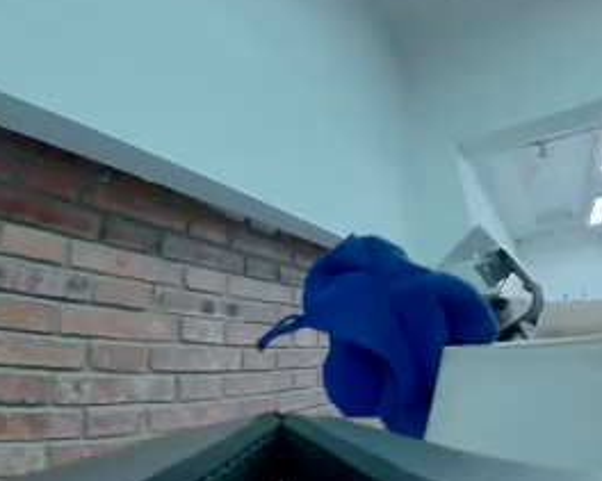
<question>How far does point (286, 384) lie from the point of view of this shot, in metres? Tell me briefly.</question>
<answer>In this image, the depth of point (286, 384) is roughly 0.898m.</answer>
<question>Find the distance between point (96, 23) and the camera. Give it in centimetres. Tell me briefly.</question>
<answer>The estimated depth of point (96, 23) from the camera is 49.8cm.</answer>
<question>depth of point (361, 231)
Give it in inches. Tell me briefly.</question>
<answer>The depth of point (361, 231) is 44.1in.</answer>
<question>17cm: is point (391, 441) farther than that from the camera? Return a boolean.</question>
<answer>false</answer>
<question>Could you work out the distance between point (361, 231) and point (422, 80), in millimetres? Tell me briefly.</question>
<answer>Measured point to point, point (361, 231) and point (422, 80) are 1353mm apart.</answer>
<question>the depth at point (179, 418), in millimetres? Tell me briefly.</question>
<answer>From the lens, point (179, 418) is about 630mm away.</answer>
